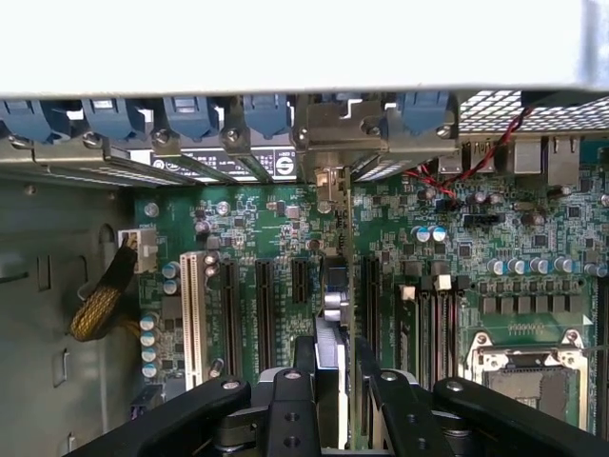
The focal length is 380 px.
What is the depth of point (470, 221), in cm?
21.6
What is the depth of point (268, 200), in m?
0.218
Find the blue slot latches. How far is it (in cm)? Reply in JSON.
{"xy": [266, 114], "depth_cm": 9.6}
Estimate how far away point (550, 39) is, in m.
0.067
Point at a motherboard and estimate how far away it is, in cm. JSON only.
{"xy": [495, 238], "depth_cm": 22.1}
